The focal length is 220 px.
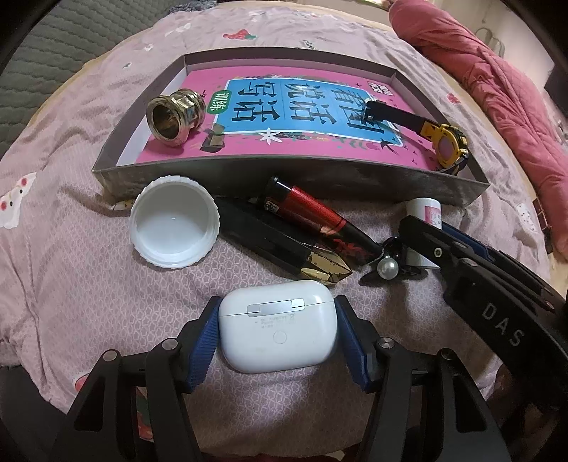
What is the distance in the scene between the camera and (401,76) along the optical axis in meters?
0.206

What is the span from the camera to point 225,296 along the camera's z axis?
0.113 m

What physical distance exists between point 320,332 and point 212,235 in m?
0.076

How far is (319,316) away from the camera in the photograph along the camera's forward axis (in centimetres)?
9.7

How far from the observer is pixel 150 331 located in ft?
0.315

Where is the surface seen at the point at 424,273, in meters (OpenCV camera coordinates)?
(0.101, 0.021, 0.130)

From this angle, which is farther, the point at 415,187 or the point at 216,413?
the point at 415,187

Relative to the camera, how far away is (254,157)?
0.101 m

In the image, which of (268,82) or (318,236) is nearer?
(318,236)

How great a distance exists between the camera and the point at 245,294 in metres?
0.102

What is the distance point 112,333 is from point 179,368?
6.7cm

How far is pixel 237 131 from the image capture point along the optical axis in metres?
0.153

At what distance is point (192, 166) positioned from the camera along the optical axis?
4.03 inches

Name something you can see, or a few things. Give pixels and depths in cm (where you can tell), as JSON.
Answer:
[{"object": "white cap", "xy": [174, 220], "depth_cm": 11.0}, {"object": "white earbud case", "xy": [277, 331], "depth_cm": 9.5}, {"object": "red quilt", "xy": [497, 89]}, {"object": "pink book", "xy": [249, 149], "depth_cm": 14.4}, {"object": "brass fitting", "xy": [176, 114], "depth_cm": 11.4}, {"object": "pearl hair clip", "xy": [387, 268], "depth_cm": 11.9}]

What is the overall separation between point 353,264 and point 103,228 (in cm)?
16.8

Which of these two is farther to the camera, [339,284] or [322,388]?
[339,284]

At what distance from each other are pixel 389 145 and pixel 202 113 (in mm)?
157

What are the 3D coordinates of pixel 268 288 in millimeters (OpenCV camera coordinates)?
(-6, 21, 105)
